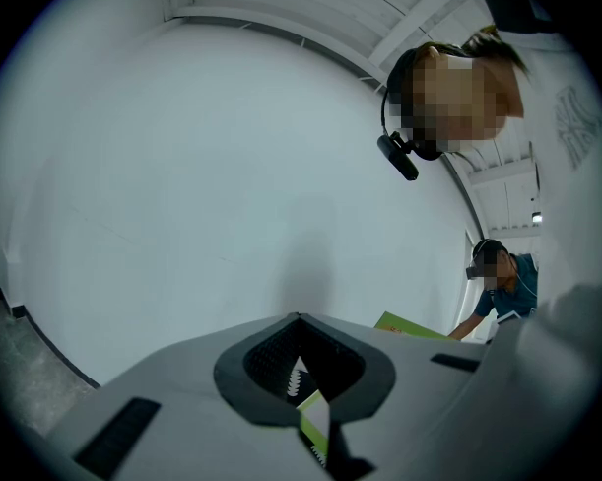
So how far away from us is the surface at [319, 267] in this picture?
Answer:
22.5 inches
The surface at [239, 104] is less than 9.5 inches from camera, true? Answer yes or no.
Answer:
no
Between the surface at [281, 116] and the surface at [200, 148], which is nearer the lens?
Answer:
the surface at [200, 148]
